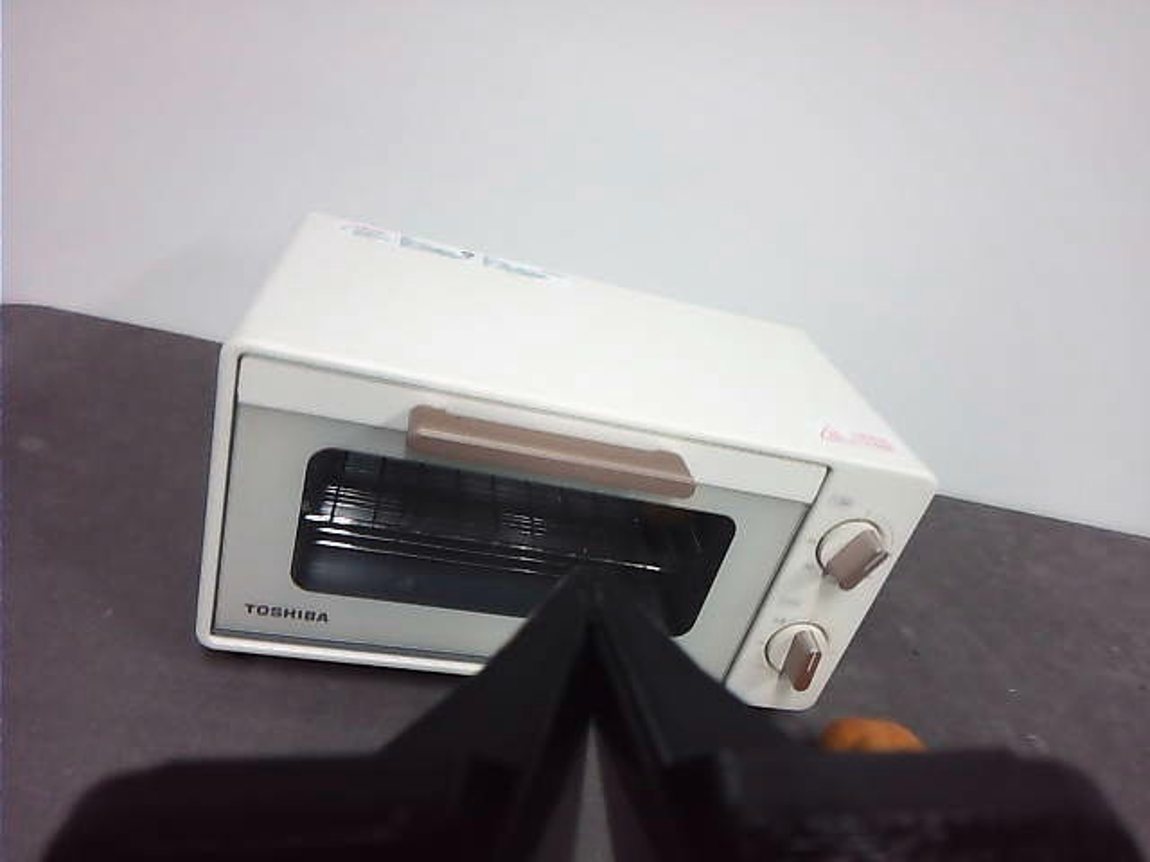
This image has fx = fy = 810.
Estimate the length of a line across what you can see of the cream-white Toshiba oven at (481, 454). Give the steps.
Physical size: about 35.8 cm
Opposite edges: (217, 427), (928, 501)
Size in the image = sqrt((928 - 217)^2 + (501 - 427)^2) = 715 px
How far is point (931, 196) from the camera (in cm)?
80.1
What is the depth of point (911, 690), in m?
0.61
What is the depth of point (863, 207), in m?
0.80
